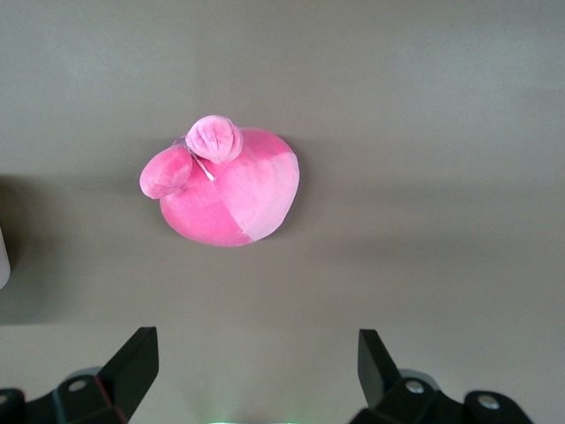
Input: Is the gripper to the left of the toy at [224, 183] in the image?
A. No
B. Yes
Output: A.
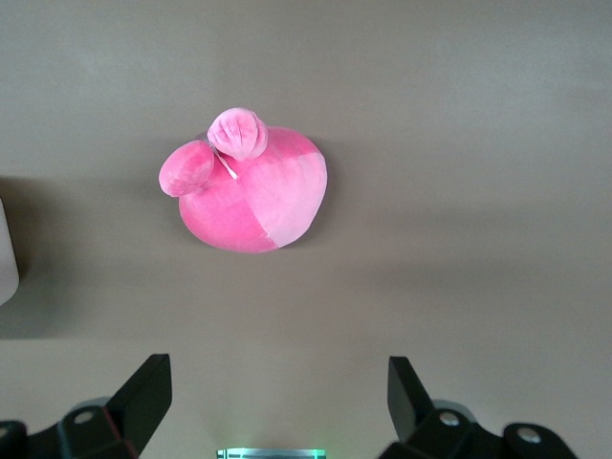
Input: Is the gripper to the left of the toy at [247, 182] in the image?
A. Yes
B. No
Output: B.
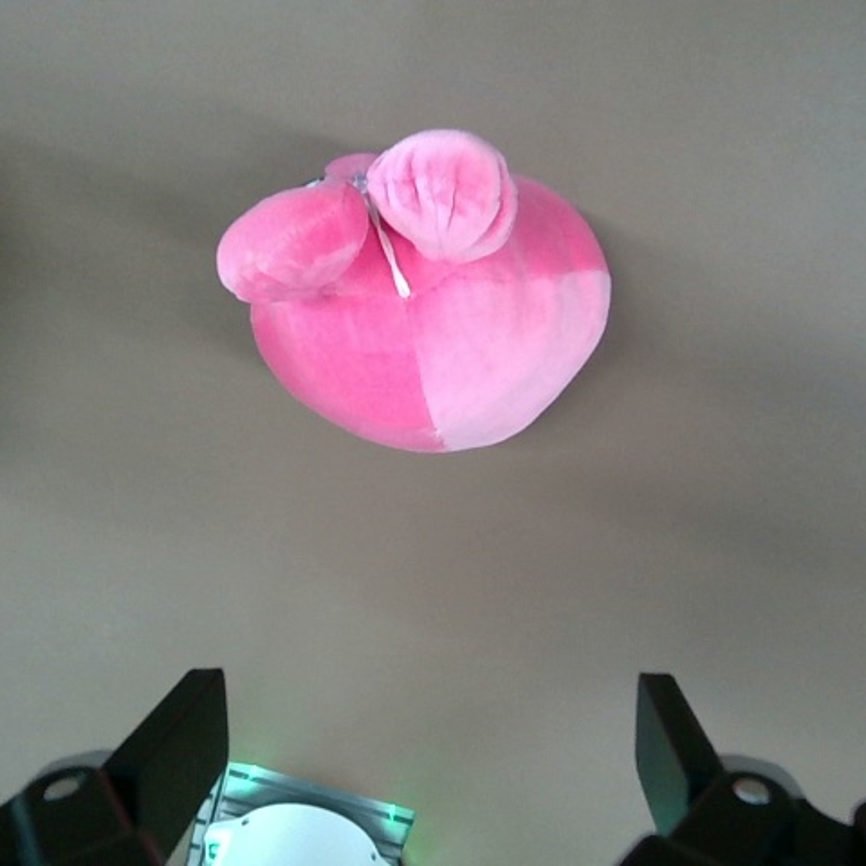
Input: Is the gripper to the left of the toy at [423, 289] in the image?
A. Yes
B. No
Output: B.
